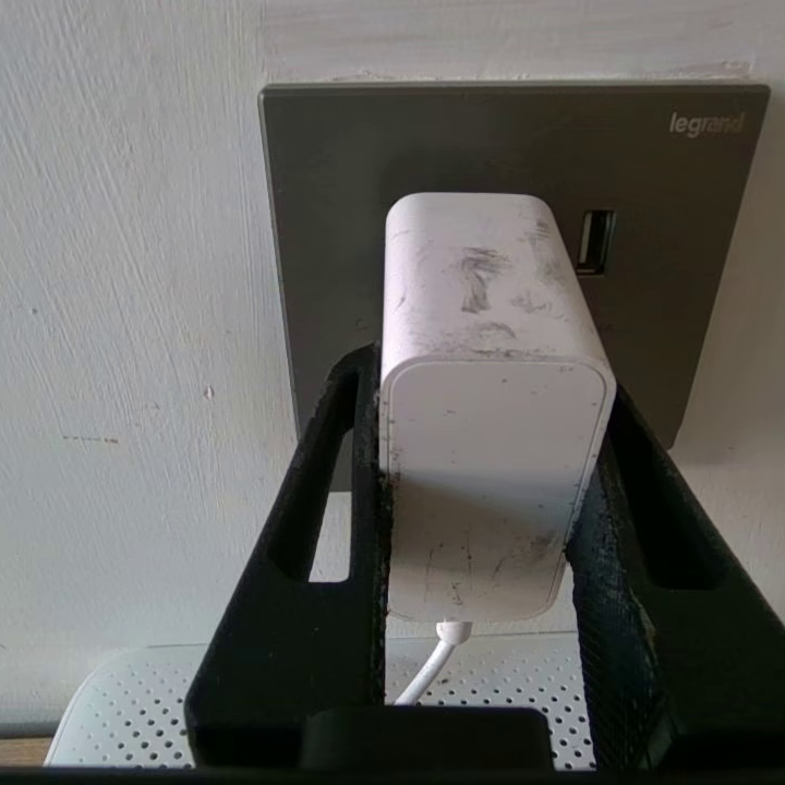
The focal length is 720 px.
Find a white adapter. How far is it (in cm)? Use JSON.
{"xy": [497, 383], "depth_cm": 8.9}
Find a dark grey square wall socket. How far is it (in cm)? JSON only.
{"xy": [623, 151], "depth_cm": 12.5}
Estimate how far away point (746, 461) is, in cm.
17.7
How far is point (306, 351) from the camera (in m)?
0.144
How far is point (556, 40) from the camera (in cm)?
12.7
